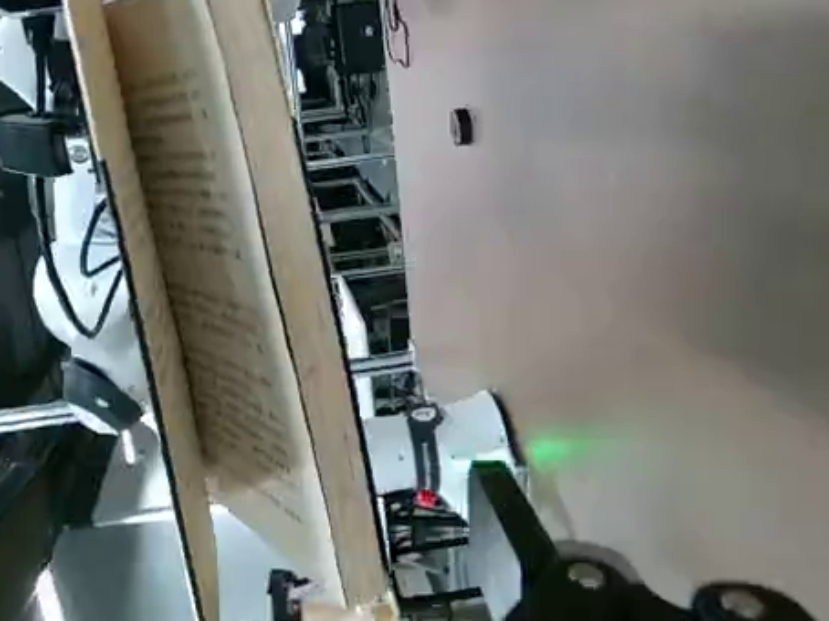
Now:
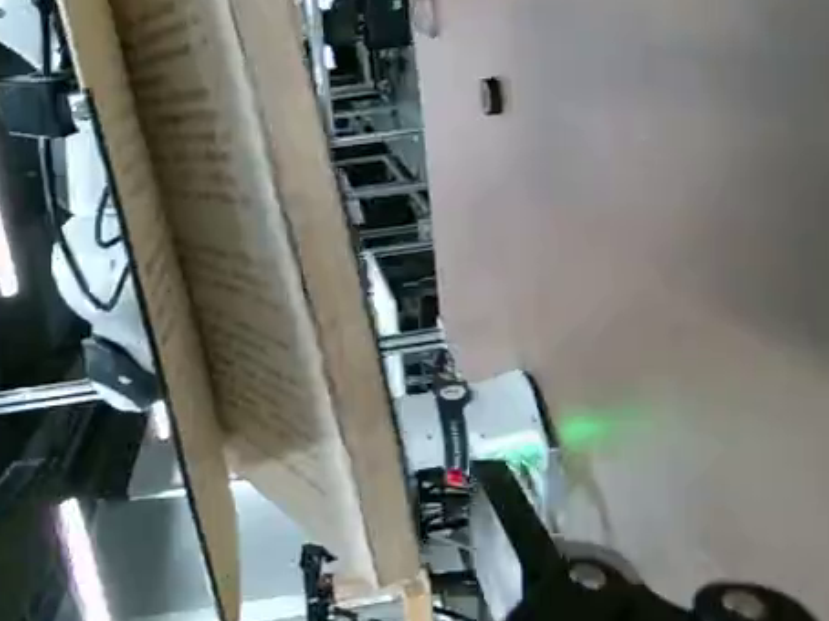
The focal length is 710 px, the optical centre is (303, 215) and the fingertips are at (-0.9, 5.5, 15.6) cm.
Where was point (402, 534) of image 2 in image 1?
[370, 559]
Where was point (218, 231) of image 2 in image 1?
[209, 278]
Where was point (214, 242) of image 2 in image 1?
[204, 287]
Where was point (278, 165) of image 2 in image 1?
[268, 224]
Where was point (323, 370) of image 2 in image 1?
[301, 405]
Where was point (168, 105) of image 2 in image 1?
[166, 163]
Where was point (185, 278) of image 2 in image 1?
[175, 319]
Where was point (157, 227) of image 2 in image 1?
[155, 276]
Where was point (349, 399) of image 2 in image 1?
[324, 431]
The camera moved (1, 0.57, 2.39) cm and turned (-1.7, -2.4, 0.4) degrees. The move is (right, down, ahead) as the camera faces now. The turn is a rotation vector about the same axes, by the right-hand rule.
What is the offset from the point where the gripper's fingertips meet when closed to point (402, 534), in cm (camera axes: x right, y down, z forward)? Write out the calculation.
Match in image 1: (370, 559)
Lens distortion: small
Without the rotation = (370, 559) rotated by (1.7, 2.4, -0.4) degrees = (401, 534)
Shift in x = 401 - 402 = -1 px, too small to triangulate
Depth ≈ 21.9 cm
Right of the camera = (x - centre x) × depth / focal length = (402 - 303) × 21.9 / 710 = 3.1 cm
Down from the camera = (y - centre y) × depth / focal length = (534 - 215) × 21.9 / 710 = 9.8 cm
From the fingertips = (right, down, depth) - fingertips = (3.1, 9.8, 21.9) - (-0.9, 5.5, 15.6) = (4.0, 4.3, 6.3) cm
Would the fingertips close on that exact spot? no
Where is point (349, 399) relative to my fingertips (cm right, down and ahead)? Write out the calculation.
Match in image 1: (324, 431)
Lens distortion: small
Without the rotation = (324, 431) rotated by (1.7, 2.4, -0.4) degrees = (355, 408)
Shift in y = 408 - 399 = 9 px, too small to triangulate
Depth ≈ 20.8 cm
Right of the camera = (x - centre x) × depth / focal length = (349 - 303) × 20.8 / 710 = 1.3 cm
Down from the camera = (y - centre y) × depth / focal length = (399 - 215) × 20.8 / 710 = 5.4 cm
From the fingertips = (right, down, depth) - fingertips = (1.3, 5.4, 20.8) - (-0.9, 5.5, 15.6) = (2.2, -0.1, 5.2) cm
Would the fingertips close on that exact spot? no
